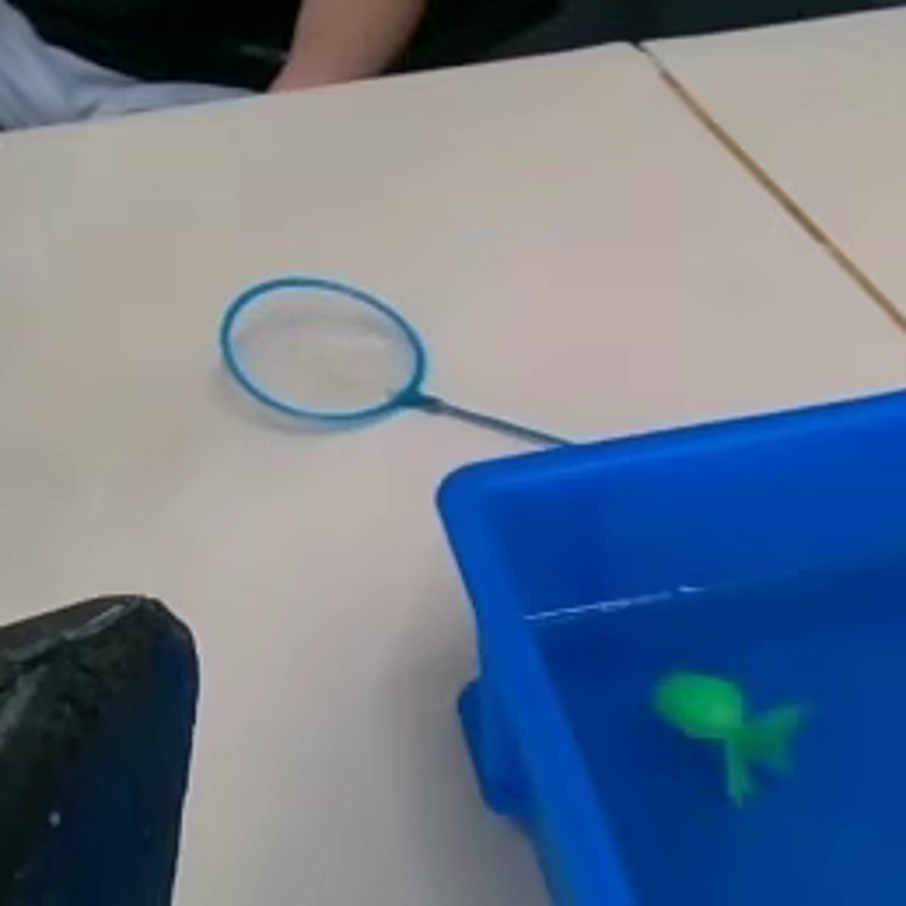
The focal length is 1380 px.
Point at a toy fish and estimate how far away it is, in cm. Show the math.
Pixel: (701, 704)
Opposite edges: (670, 721), (789, 761)
Apparent size = √((789 − 670)² + (761 − 721)²) = 126 px
Real size ≈ 3.0 cm
Depth = focal length × real size ÷ apparent size = 1380 × 3.0 ÷ 126 = 32.9 cm
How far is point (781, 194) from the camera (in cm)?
57.5
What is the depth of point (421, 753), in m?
0.339
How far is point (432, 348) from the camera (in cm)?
48.0
